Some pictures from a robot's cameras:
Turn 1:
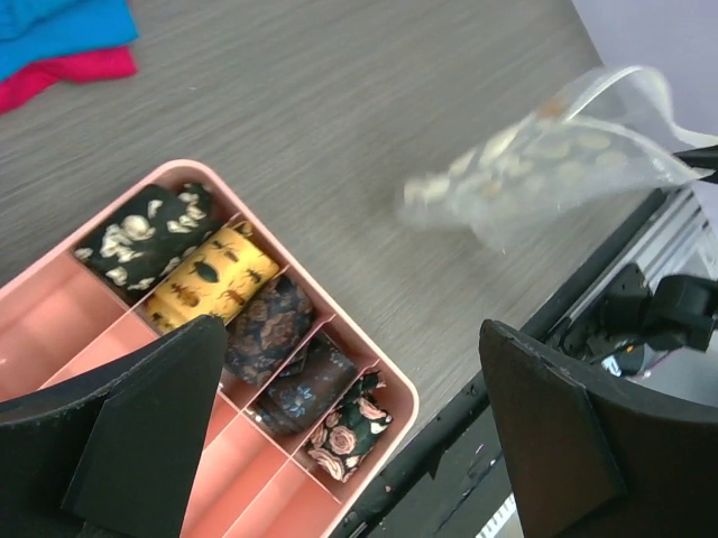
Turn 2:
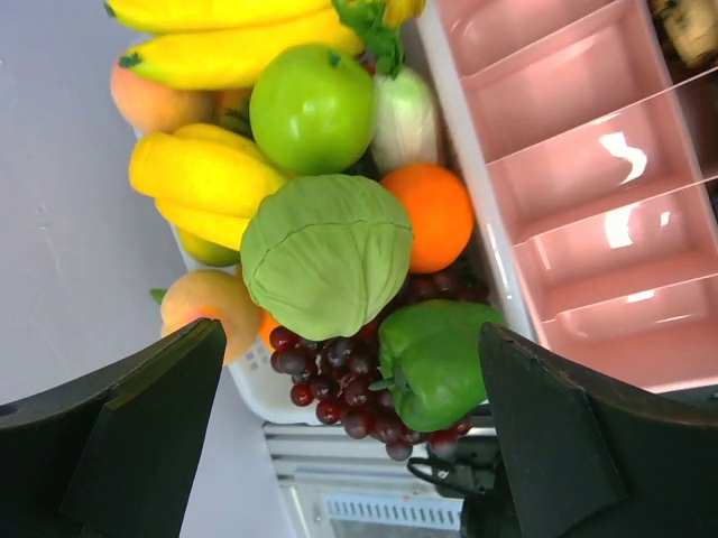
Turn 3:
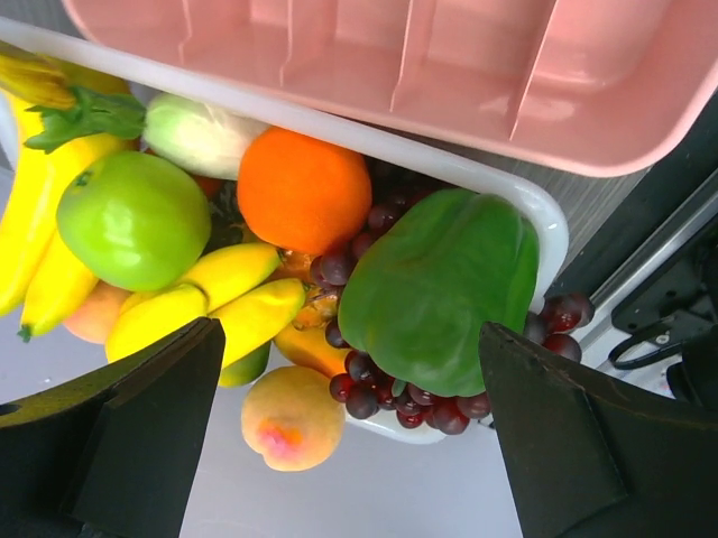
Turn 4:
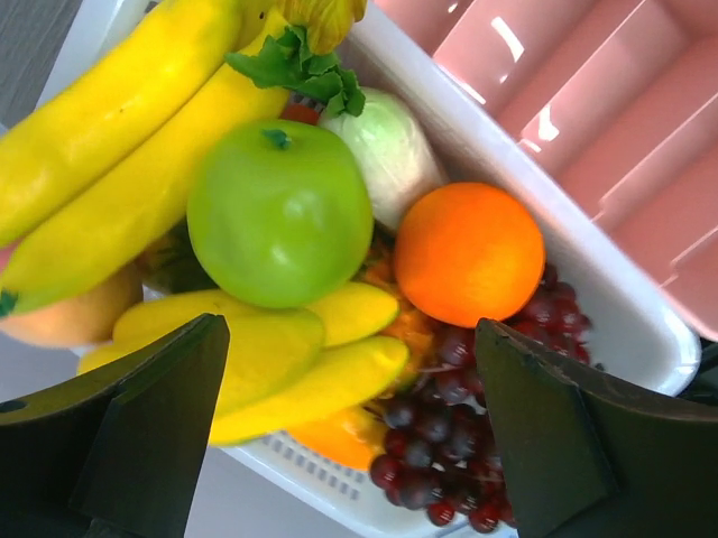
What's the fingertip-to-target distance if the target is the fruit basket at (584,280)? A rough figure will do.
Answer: 164 mm.
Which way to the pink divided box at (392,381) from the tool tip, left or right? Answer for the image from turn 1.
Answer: Right.
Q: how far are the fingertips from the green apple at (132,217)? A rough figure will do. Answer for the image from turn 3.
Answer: 147 mm.
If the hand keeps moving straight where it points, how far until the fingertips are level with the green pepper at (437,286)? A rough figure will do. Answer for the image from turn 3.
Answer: 25 mm.
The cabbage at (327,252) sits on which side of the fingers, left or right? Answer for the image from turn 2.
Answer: Left.
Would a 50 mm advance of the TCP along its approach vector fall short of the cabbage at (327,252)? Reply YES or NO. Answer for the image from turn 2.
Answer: YES.
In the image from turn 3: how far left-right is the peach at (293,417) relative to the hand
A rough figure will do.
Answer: Left by 42 mm.
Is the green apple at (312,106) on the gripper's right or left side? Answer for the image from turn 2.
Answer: Left.
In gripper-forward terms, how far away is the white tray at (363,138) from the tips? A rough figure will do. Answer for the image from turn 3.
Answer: 93 mm.
